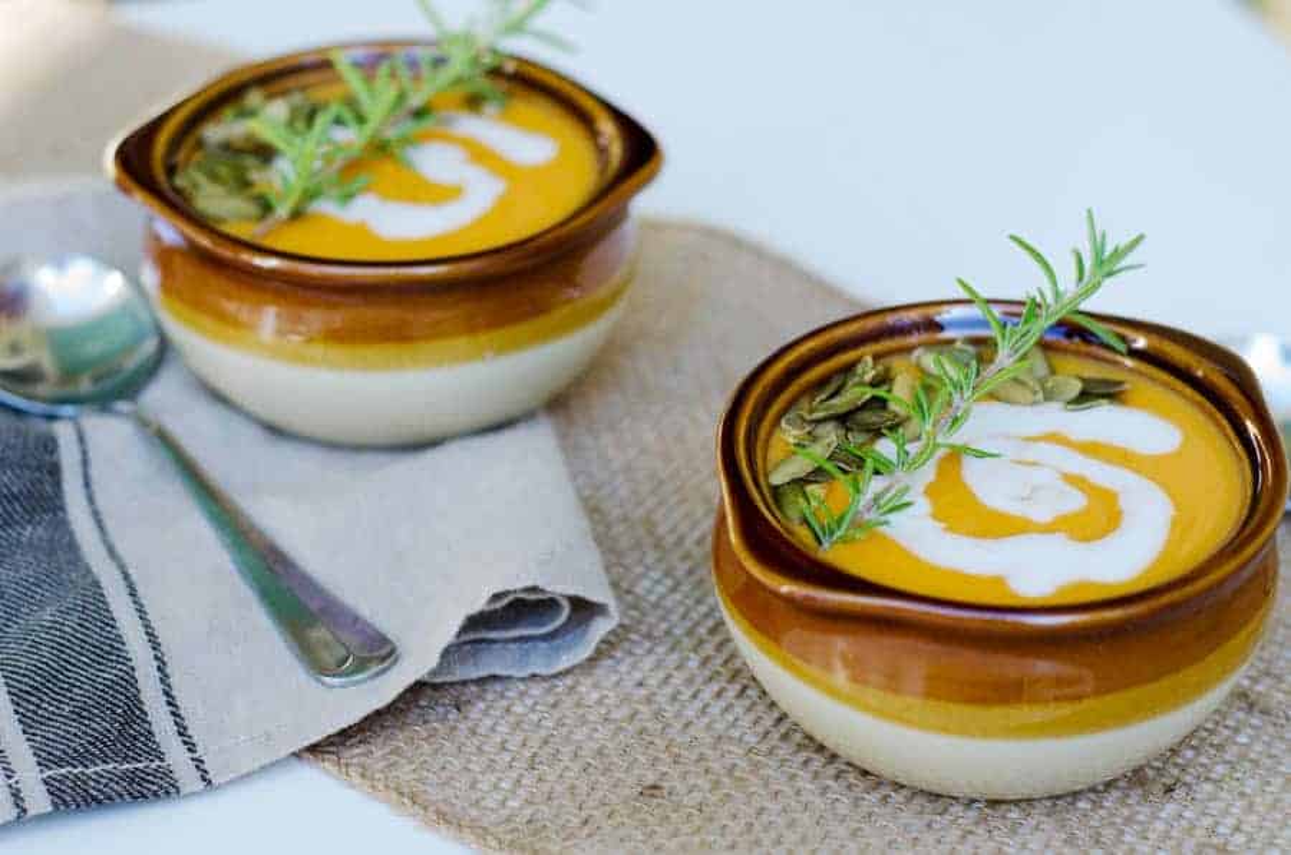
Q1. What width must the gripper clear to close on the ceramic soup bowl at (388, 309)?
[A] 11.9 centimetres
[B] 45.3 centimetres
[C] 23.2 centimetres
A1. [A]

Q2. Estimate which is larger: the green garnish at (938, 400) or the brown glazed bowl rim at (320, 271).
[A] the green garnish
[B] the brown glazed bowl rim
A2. [B]

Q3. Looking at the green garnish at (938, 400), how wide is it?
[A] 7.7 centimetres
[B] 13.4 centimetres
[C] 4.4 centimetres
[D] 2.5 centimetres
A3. [D]

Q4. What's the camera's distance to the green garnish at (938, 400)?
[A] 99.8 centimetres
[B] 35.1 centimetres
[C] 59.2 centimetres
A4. [C]

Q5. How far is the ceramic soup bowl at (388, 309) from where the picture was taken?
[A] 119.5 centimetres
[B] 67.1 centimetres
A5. [B]

